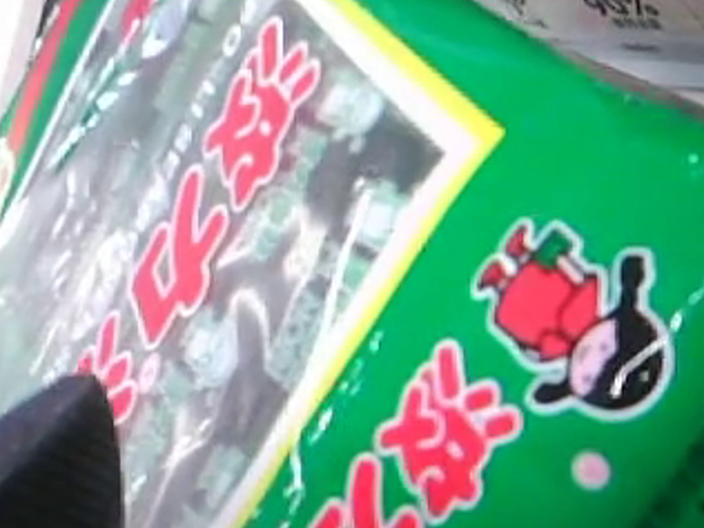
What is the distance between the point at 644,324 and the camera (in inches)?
3.95

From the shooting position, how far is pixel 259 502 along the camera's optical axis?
13.5cm

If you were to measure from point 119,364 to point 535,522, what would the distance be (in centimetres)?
9.6

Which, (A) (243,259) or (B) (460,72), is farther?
(A) (243,259)

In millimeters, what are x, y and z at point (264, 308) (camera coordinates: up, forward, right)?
(-6, 149, -12)

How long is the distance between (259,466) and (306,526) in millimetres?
13

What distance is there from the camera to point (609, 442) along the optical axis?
0.10m

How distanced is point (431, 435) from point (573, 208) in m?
0.03

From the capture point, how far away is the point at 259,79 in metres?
0.17

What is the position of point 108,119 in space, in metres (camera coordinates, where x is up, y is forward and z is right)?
(0.030, 0.233, -0.051)

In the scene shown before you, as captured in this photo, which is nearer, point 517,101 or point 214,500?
point 517,101

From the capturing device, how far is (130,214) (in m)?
0.20

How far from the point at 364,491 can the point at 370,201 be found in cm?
3.5

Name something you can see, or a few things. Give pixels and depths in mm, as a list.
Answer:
- green seaweed snack bag (393, 297): 126 mm

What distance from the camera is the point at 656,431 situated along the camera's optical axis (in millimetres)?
99

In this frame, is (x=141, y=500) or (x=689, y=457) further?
(x=141, y=500)

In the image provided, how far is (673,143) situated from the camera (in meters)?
0.10

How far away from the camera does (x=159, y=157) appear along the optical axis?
197mm
